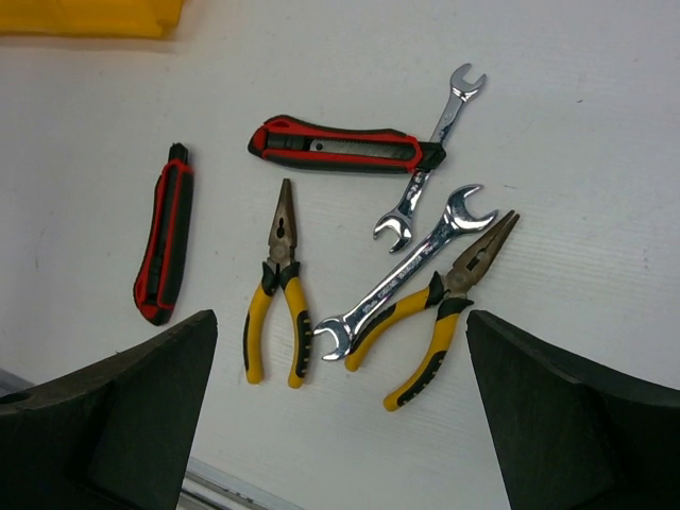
Along the viewing direction, how far away is the point at (120, 298) (centimeters)? Return JSON. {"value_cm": 38.6}
Tell me the distance between the point at (519, 167) and the white table located at (595, 159). In centimeters, please. Return JSON. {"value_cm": 4.8}
What's the distance from my viewpoint to the point at (150, 370) (centimeters)? Return JSON. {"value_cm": 10.0}
At what distance from the camera does the point at (271, 259) appear (centimeters)? Return JSON. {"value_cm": 33.0}
Determine whether the point at (125, 316) or the white table located at (595, 159) is closer to the camera. Return JSON. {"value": "white table located at (595, 159)"}
How much distance separates the camera from the point at (364, 400) (centimeters)? Return JSON. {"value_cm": 30.8}
